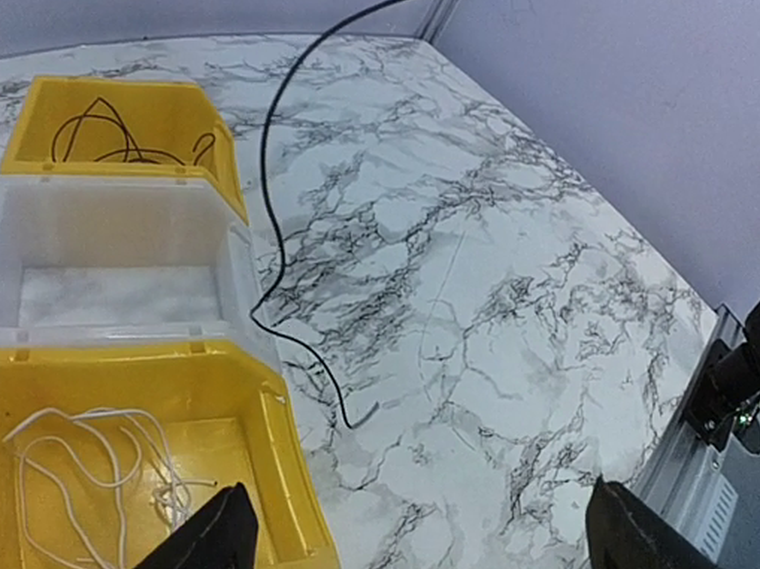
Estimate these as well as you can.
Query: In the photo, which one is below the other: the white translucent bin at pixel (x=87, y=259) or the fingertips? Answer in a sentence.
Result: The fingertips appear below the white translucent bin at pixel (x=87, y=259) in the photo.
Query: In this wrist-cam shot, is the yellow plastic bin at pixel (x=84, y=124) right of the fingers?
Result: nope
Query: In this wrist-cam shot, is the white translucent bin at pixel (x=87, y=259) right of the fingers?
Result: nope
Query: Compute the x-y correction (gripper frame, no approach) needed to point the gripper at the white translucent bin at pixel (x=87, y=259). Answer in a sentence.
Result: Shift 222 millimetres to the left and 37 millimetres down.
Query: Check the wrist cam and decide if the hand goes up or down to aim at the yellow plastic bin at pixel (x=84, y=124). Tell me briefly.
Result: In the picture, up.
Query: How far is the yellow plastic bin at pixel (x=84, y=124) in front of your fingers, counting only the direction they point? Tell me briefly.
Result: Something like 272 millimetres.
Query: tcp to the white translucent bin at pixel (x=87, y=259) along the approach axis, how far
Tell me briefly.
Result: Close to 198 millimetres.
